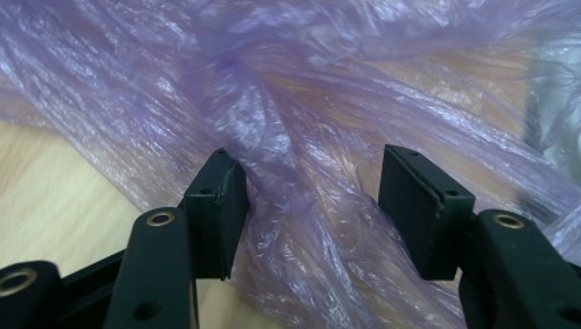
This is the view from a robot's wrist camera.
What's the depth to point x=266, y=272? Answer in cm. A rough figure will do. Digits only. 10
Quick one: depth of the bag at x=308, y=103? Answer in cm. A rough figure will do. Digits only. 14
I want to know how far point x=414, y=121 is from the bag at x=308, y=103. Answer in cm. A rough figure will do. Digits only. 5
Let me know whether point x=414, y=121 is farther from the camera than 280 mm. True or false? false
